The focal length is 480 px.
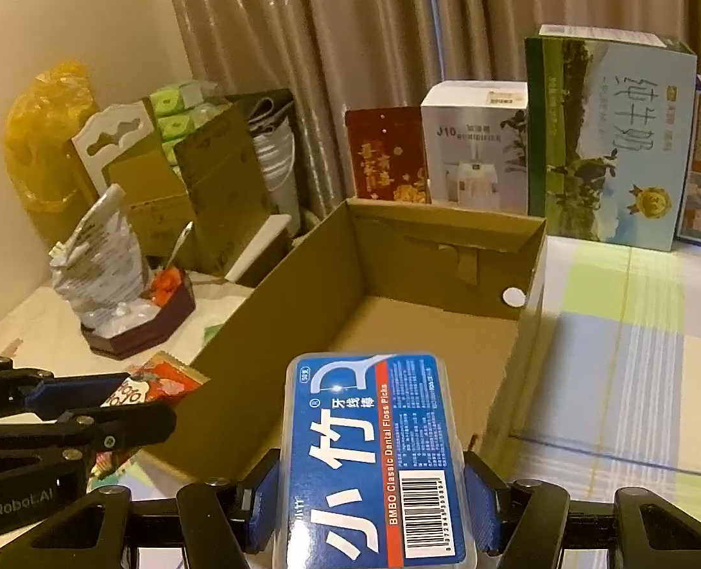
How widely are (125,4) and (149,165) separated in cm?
99.3

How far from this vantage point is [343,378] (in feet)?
0.457

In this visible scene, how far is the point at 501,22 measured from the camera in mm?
1248

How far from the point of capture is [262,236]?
1.480 meters

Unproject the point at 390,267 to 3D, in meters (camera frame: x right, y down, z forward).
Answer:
(0.044, -0.019, 0.533)

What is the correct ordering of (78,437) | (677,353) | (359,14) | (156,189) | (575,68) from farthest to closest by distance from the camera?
(359,14) → (156,189) → (575,68) → (677,353) → (78,437)

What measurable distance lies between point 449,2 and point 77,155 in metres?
1.178

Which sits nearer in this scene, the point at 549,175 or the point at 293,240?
the point at 549,175

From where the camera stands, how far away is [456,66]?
4.474ft

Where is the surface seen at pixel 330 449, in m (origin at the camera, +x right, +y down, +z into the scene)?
(-0.005, 0.043, 0.120)

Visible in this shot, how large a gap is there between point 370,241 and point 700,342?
384mm

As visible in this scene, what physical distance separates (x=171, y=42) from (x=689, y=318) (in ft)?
6.621

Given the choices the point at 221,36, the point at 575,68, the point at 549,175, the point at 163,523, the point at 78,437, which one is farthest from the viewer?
the point at 221,36

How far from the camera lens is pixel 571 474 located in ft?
1.118

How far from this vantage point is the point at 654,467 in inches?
12.71

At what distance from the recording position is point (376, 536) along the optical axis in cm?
10.0

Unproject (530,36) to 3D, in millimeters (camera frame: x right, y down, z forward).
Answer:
(196, -286, 464)

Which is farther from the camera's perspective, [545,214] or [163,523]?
[545,214]

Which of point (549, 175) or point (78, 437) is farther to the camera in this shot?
point (549, 175)

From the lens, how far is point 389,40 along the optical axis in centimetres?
144.2

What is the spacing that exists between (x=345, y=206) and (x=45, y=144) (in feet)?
3.992

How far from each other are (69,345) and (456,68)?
1375mm

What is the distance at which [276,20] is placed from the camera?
1.489 m
